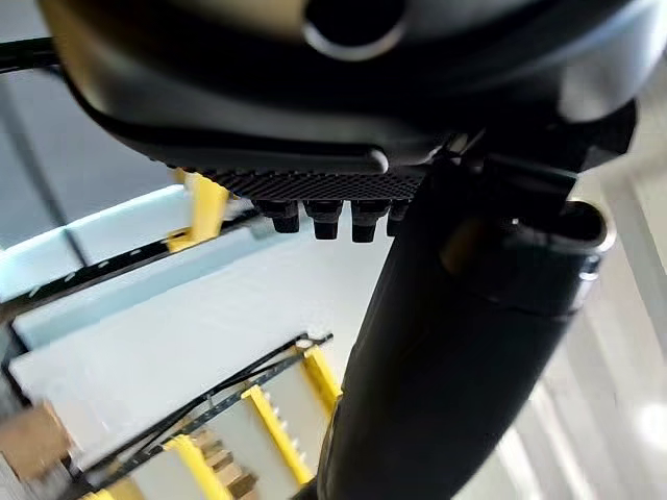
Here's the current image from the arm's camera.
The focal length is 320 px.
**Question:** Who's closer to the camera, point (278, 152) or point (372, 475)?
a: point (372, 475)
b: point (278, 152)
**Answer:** b

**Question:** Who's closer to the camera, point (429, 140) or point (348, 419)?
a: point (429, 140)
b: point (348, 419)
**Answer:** a

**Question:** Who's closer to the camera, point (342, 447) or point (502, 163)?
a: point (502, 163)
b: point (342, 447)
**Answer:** a

